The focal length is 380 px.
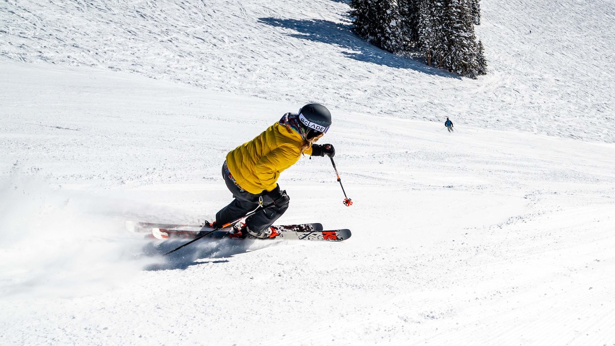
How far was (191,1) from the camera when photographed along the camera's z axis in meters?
30.5

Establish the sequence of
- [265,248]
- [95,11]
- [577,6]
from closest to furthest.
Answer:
[265,248]
[95,11]
[577,6]

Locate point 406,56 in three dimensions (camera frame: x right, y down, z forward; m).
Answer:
(8.90, -10.49, 34.03)

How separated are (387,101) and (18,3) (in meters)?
21.5

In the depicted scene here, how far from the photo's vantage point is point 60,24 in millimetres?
19913

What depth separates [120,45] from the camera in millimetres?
19411

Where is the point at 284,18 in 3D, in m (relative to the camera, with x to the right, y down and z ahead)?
(-1.95, -13.36, 32.62)

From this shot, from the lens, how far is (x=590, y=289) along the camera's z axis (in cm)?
389

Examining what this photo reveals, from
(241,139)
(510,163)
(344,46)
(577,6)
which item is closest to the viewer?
(241,139)

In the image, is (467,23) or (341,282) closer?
(341,282)

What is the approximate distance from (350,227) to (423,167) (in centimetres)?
513

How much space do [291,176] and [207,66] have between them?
45.6ft

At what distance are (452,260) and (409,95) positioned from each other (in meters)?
20.2

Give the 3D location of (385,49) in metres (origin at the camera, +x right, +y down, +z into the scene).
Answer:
(6.95, -10.95, 33.60)

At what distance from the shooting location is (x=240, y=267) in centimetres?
416

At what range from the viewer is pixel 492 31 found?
45077 millimetres

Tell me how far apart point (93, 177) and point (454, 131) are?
1556 cm

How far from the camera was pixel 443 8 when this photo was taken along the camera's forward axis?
104ft

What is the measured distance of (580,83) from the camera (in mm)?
34388

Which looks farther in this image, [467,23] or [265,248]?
[467,23]

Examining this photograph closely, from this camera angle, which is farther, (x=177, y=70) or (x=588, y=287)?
(x=177, y=70)

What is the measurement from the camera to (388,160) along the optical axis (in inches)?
411

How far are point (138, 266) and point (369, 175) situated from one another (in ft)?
19.3
